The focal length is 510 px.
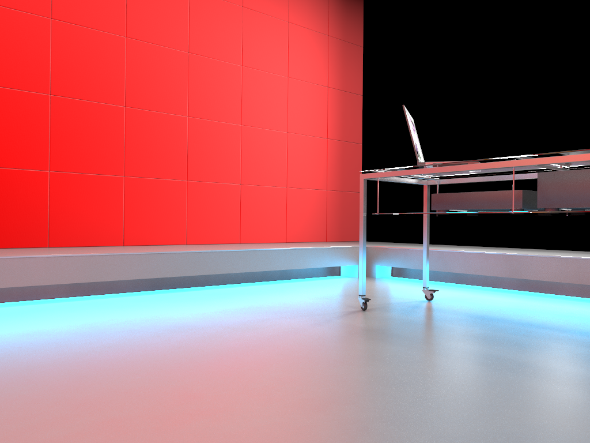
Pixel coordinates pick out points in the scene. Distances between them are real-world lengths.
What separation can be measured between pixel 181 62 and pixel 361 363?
311 cm

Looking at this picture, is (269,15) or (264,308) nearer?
(264,308)

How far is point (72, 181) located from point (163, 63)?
1130 mm

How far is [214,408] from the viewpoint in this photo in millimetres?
1175

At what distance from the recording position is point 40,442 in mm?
981

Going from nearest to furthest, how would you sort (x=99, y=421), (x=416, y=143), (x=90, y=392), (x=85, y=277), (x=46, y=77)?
(x=99, y=421), (x=90, y=392), (x=416, y=143), (x=85, y=277), (x=46, y=77)

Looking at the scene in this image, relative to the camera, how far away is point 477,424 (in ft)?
3.58

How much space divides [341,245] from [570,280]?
5.73 ft

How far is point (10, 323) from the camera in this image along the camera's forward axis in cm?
210

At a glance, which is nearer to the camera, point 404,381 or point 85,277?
point 404,381

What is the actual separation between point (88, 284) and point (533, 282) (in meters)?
2.75

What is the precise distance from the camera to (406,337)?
1938 mm

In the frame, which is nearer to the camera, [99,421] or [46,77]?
[99,421]

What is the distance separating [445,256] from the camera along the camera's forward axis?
3.57m

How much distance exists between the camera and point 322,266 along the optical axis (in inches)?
151

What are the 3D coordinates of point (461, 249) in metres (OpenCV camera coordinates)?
(1.21, 0.20, 3.73)

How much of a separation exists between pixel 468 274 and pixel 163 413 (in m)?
2.95

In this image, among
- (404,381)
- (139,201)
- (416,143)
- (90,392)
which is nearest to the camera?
(90,392)

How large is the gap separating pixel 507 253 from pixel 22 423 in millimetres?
2888

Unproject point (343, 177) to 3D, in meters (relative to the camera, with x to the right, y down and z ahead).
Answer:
(0.49, -0.43, 5.10)

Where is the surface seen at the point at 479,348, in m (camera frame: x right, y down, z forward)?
(0.64, 0.44, 1.78)

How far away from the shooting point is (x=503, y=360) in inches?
63.8

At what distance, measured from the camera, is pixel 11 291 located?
8.76 ft
